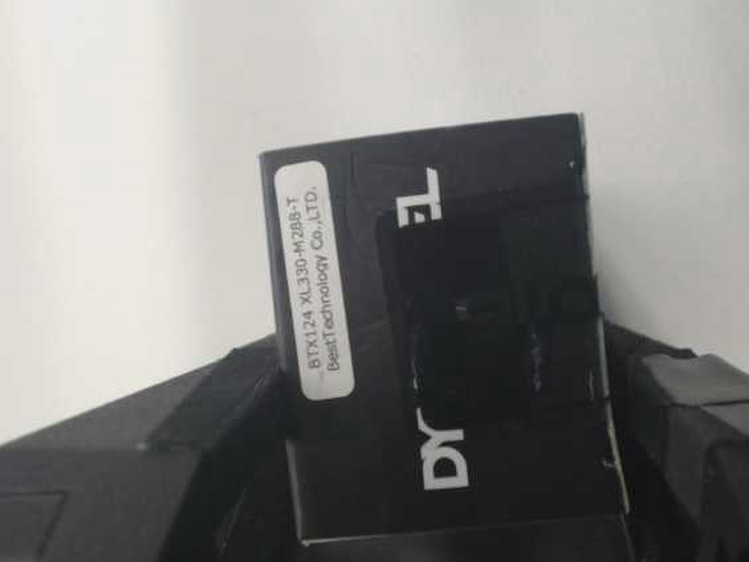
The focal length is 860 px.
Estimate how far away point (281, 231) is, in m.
0.119
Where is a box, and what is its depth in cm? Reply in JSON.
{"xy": [440, 342], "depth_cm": 11.5}
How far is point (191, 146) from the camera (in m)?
0.195
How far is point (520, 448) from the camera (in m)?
0.114
